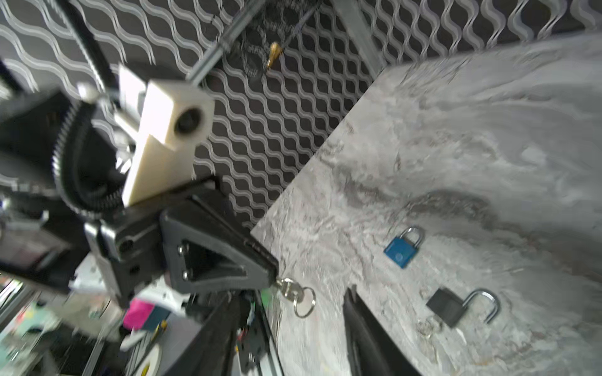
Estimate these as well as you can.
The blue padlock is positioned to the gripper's right.
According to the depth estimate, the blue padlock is 12.7 inches from the camera.
